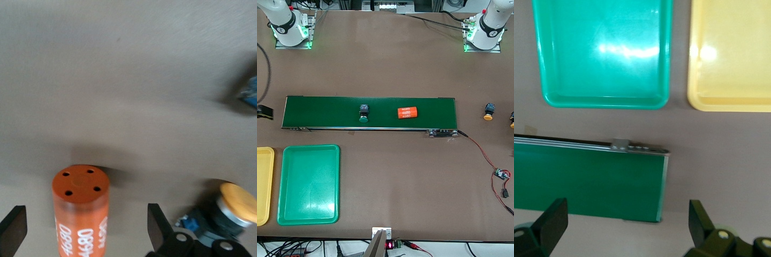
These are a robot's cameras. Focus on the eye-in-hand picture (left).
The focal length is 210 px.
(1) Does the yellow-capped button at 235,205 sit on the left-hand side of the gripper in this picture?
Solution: no
